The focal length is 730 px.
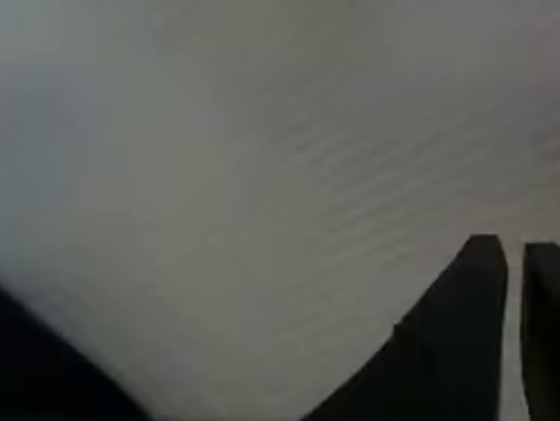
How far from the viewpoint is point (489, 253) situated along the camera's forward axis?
96mm

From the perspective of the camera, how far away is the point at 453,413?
0.189ft

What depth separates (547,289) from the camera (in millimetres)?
80

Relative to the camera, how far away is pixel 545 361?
0.263ft

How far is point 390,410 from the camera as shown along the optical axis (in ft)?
0.19

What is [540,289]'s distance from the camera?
3.26 inches
